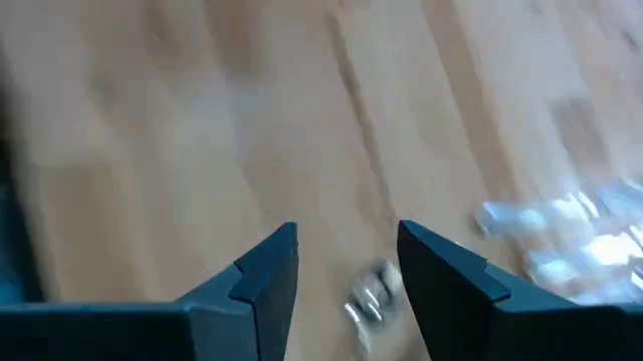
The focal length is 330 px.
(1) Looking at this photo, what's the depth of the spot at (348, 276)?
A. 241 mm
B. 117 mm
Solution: A. 241 mm
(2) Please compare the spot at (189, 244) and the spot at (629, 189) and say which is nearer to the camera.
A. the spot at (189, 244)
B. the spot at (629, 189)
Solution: A. the spot at (189, 244)
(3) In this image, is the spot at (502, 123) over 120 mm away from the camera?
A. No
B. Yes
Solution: B. Yes
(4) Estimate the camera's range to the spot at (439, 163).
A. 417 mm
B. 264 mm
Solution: B. 264 mm
